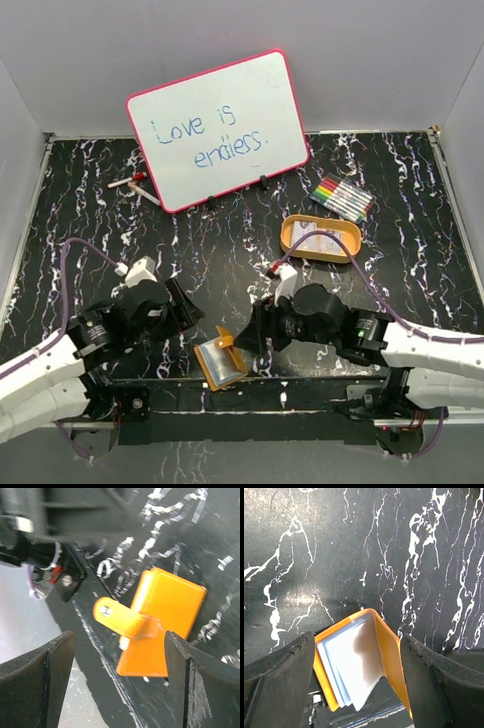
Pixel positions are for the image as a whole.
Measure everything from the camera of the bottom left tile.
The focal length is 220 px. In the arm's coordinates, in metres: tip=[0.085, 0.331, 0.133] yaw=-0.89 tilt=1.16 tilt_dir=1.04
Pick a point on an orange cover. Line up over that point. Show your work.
Orange cover: at (168, 613)
Spot straight below the gripper: (188, 638)
Gap right in the picture ≈ -0.003 m
Gap up in the picture ≈ 0.024 m
Picture right, in the arm's axes = (cos(yaw), sin(yaw)) = (cos(-0.89), sin(-0.89)) = (0.629, -0.777)
Picture up, in the arm's axes = (-sin(yaw), cos(yaw)) = (0.777, 0.629)
Move = gap right × picture right + gap up × picture up = -0.003 × (0.629, -0.777) + 0.024 × (0.777, 0.629) = (0.017, 0.017) m
New position = tip + move = (0.085, 0.331) + (0.017, 0.017) = (0.102, 0.348) m
Distance to move = √(0.017² + 0.017²) = 0.024 m
Already lined up (within 0.02 m)? 0.024 ≥ 0.02, so no
